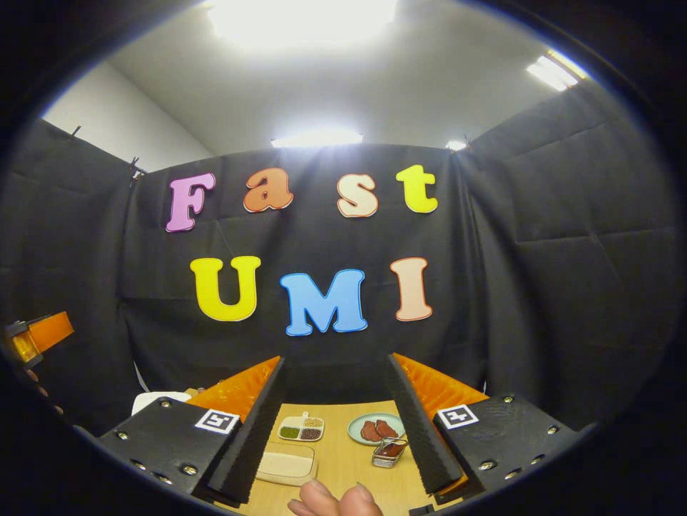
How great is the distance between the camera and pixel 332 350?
2.783 feet

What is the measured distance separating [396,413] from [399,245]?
2.530 ft

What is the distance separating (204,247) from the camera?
840mm

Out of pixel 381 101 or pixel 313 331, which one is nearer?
pixel 313 331

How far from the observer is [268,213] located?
2.977ft

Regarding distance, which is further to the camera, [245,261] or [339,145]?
[339,145]

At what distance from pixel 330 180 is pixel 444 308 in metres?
0.806

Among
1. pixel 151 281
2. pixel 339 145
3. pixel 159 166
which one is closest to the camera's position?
pixel 151 281

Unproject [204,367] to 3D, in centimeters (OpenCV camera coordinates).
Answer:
(-57.9, 51.9, 73.2)

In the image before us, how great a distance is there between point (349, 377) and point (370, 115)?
2.854m

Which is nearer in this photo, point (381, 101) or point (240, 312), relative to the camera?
point (240, 312)

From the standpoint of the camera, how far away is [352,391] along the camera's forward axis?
0.835m

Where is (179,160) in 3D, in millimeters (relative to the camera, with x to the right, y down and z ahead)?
(-1947, -1348, 2008)

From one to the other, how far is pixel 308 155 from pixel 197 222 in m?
0.622

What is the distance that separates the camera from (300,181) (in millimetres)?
956

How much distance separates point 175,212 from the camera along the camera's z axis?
0.857 m

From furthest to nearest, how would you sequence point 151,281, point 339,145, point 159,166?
point 159,166, point 339,145, point 151,281

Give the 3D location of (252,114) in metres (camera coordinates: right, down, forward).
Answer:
(-1.036, -1.912, 2.027)

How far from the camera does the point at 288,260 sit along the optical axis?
0.881 metres

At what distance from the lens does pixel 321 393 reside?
2.699 feet

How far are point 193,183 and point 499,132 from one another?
4.742ft

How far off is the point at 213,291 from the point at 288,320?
0.328 m

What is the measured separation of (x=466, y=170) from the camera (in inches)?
37.02
